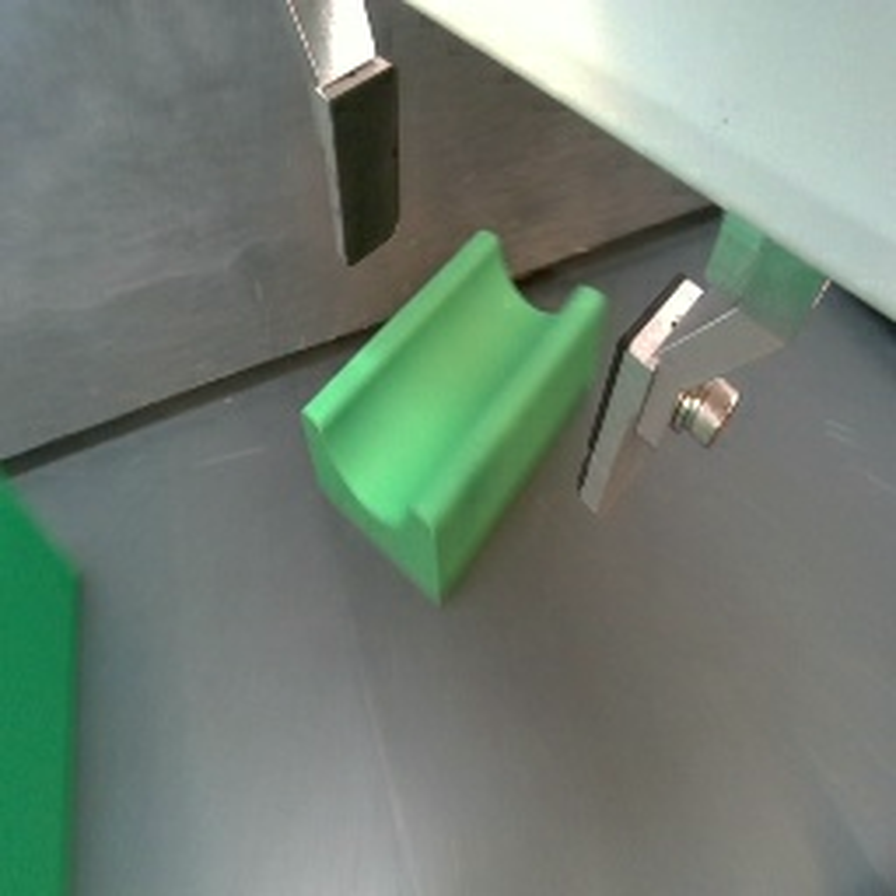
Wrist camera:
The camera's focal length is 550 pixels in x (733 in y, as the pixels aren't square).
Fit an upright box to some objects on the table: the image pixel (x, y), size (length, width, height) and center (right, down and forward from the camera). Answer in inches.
- green plastic block: [432, 432], [3.9, 2.3, 1.4], [0.2, -0.5, 8.1] in

